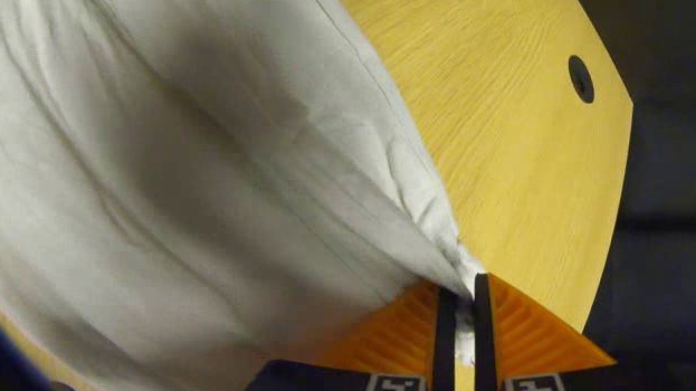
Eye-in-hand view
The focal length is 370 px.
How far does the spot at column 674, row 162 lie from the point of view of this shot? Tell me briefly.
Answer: It's 37 cm away.
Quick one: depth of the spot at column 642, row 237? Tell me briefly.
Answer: The spot at column 642, row 237 sits about 41 cm away.
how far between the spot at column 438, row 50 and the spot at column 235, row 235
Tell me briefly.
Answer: roughly 15 cm
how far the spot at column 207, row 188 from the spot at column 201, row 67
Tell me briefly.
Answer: Best guess: 5 cm.
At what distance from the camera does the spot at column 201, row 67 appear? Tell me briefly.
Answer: Close to 12 cm.
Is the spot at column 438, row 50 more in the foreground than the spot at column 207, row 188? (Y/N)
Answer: N.
